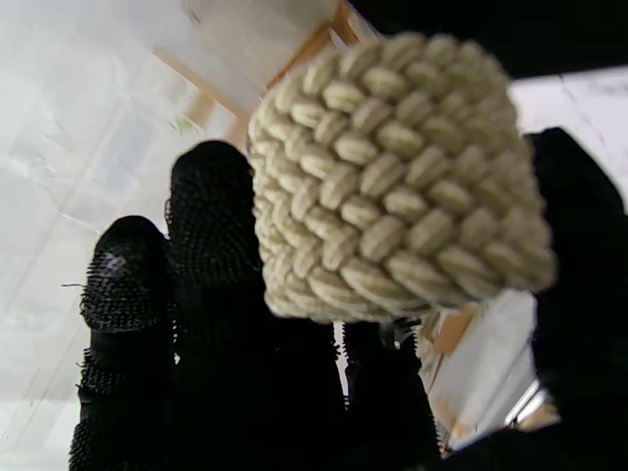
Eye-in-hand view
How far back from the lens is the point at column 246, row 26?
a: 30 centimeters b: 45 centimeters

b

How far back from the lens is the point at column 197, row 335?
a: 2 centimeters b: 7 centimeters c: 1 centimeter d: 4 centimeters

b

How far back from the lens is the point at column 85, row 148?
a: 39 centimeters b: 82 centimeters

a

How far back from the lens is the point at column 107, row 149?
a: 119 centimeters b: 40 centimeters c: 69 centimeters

b

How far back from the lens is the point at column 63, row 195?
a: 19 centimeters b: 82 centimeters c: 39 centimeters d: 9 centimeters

c

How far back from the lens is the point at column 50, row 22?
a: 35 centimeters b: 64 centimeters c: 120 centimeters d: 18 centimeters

a

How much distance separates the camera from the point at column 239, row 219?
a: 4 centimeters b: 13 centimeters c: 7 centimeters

c

